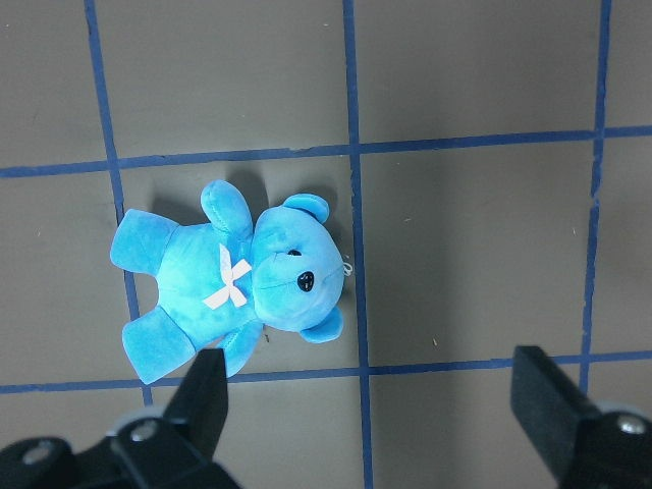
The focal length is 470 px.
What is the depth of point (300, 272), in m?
0.400
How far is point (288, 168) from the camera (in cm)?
46.1
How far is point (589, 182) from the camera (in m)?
0.467
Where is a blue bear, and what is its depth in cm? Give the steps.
Position in the image: (240, 280)
Endpoints: (200, 194), (250, 354)
Size in pixels = sqrt((250 - 200)**2 + (354 - 194)**2) = 168 px
Real size ~ 15.1 cm
Distance = focal length * real size / size in pixels = 470 * 15.1 / 168 = 42.2 cm
